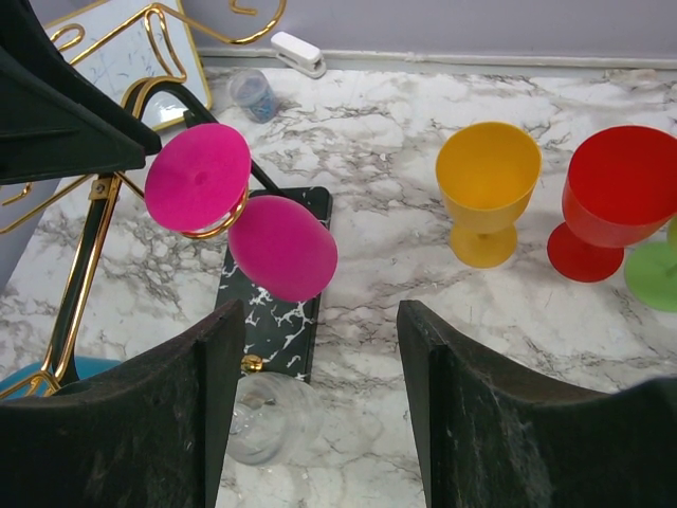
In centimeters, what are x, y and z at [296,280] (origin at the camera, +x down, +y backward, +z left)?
(2.1, -35.3, 3.7)

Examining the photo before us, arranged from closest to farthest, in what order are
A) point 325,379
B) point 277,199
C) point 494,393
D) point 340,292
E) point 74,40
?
point 494,393, point 277,199, point 74,40, point 325,379, point 340,292

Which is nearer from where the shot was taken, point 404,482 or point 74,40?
point 74,40

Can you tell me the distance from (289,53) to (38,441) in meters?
0.689

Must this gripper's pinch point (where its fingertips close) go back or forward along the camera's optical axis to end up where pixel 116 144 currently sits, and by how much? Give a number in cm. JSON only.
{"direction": "forward", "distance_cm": 8.2}

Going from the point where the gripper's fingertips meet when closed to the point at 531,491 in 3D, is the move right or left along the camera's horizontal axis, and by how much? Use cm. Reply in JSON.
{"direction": "right", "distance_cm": 3.4}

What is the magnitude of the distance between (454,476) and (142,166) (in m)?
0.231

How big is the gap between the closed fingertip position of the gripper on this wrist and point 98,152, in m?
0.170

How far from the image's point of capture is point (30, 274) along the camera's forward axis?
27.42 inches

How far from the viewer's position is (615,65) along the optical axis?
1.695 ft

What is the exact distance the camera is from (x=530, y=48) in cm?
55.2

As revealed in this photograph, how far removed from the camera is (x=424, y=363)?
4.21 inches

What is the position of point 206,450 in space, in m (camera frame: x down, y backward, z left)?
(0.048, -0.103, 0.033)

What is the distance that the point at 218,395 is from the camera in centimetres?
11.3

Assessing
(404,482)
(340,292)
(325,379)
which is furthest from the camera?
(340,292)

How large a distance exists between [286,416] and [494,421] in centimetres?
27.9

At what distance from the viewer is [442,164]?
1.179 ft

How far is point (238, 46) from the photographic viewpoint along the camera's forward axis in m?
0.722

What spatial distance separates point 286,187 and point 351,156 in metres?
0.104

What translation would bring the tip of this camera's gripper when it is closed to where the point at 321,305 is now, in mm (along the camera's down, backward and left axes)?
(43, -372, 17)

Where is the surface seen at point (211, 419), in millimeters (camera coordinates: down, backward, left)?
(42, -107, 33)

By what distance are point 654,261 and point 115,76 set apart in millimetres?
794

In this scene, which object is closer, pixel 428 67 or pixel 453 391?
pixel 453 391

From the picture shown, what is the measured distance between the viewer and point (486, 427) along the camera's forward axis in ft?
0.215

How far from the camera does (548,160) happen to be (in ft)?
1.635

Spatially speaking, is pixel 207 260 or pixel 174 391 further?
pixel 207 260

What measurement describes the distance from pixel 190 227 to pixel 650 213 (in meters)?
0.315
